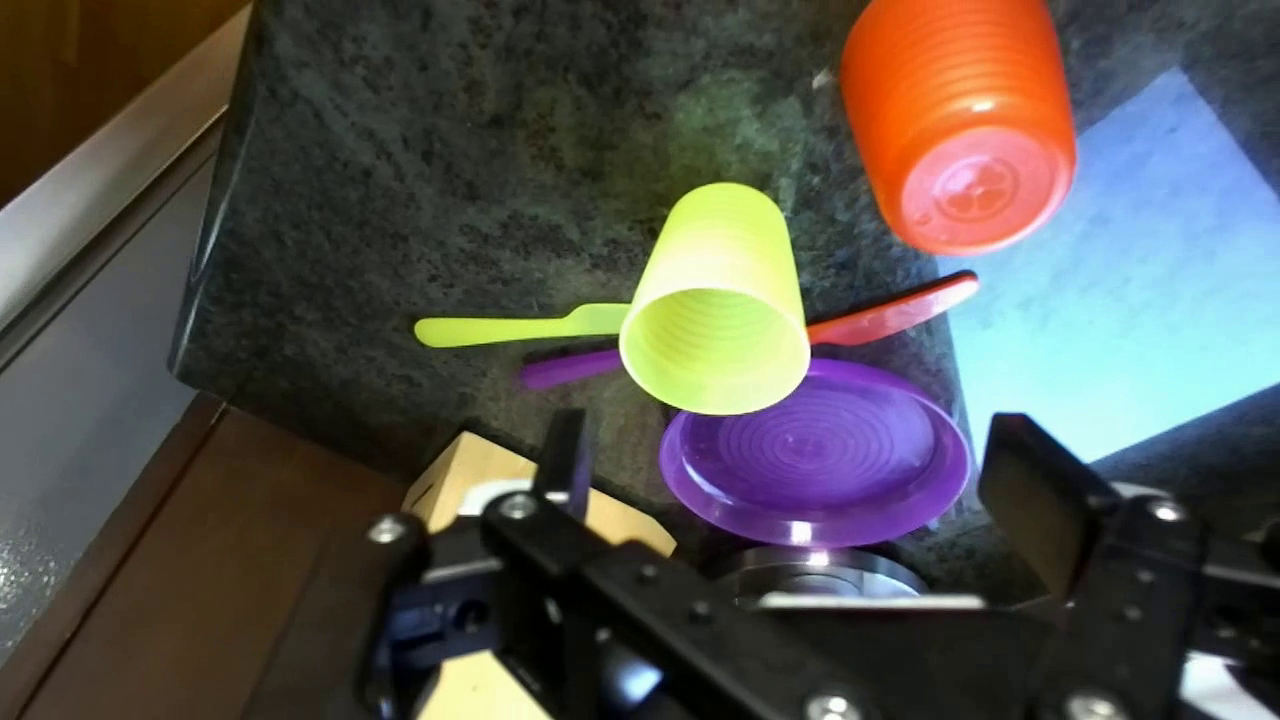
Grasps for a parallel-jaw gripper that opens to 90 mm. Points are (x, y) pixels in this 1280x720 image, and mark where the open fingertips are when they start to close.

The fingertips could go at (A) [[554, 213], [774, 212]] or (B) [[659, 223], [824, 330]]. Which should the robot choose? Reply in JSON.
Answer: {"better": "B", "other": "slips"}

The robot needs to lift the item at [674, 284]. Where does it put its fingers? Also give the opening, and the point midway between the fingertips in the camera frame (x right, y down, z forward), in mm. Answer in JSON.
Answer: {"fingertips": [[615, 296], [825, 316]], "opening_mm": 90, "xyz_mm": [31, -25, 315]}

